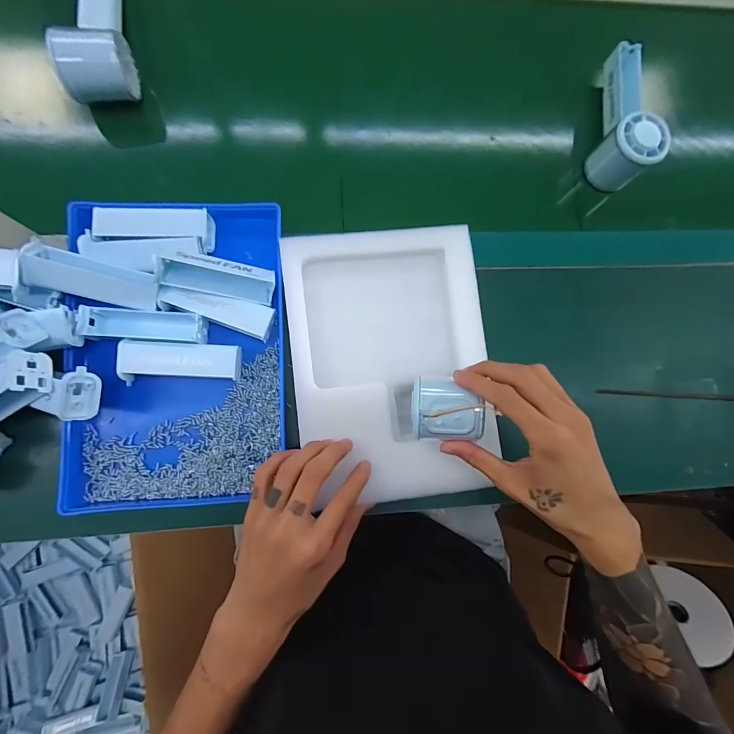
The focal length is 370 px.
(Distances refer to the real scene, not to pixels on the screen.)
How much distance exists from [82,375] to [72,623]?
77.3cm

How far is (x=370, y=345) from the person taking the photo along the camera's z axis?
0.374 meters

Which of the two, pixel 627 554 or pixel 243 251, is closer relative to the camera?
pixel 627 554

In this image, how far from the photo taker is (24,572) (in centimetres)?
72.2

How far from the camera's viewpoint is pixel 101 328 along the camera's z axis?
34.4cm

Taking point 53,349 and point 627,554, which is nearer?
point 627,554

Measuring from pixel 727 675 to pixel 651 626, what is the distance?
829 mm

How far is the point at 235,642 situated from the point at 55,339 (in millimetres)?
280

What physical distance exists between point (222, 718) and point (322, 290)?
0.352 meters

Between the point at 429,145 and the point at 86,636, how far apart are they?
1049 millimetres

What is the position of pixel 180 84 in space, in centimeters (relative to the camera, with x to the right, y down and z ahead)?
(-33.4, -50.6, 66.7)

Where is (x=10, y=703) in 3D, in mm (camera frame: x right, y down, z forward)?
(-663, 625, 692)

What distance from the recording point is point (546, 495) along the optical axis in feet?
0.907

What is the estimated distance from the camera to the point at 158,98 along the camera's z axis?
65.5cm

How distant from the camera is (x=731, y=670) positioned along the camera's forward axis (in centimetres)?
75.7

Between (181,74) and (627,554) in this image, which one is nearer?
(627,554)

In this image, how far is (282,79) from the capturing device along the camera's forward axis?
0.744 meters

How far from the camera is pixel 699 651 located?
783 mm

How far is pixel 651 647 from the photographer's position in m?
0.284

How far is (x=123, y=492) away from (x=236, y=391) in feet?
0.443

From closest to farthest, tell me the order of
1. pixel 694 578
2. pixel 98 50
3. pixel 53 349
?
pixel 53 349 < pixel 98 50 < pixel 694 578

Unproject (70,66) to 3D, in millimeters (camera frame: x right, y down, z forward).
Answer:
(-271, -274, 341)

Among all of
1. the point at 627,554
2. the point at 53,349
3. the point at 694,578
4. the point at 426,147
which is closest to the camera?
the point at 627,554
